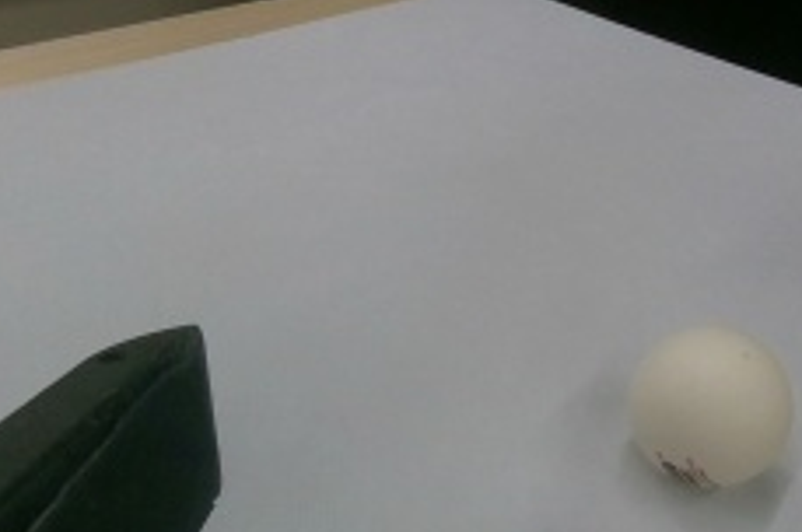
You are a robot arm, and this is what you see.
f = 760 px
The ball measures 4 cm across.
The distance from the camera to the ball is 17 cm.
